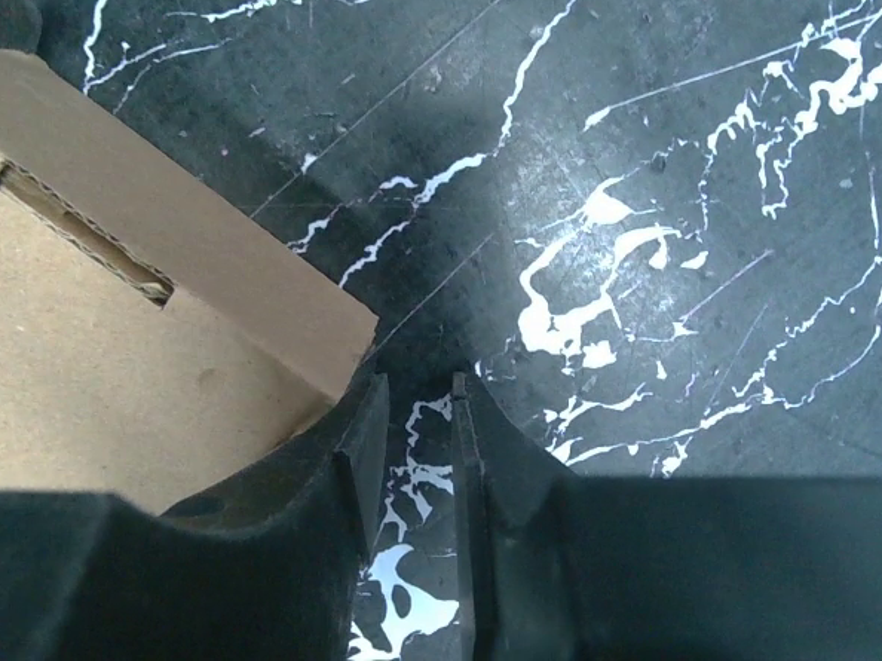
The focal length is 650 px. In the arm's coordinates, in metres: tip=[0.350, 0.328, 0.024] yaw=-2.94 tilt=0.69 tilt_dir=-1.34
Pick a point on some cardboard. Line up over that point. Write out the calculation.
Cardboard: pixel (86, 340)
Spot straight below the gripper: (415, 382)
Offset right in the image ≈ -0.051 m
Offset up in the image ≈ 0.022 m
Image right, in the arm's axes = (cos(yaw), sin(yaw)) = (cos(-2.94), sin(-2.94)) = (-0.980, -0.200)
Image up, in the arm's axes = (-sin(yaw), cos(yaw)) = (0.200, -0.980)
Move = offset right × image right + offset up × image up = -0.051 × (-0.980, -0.200) + 0.022 × (0.200, -0.980) = (0.054, -0.011) m
Target = tip + move = (0.350, 0.328) + (0.054, -0.011) = (0.404, 0.317) m
Length of the move = √(0.054² + (-0.011)²) = 0.055 m
Lined up to begin with (within 0.02 m)? 0.055 ≥ 0.02, so no
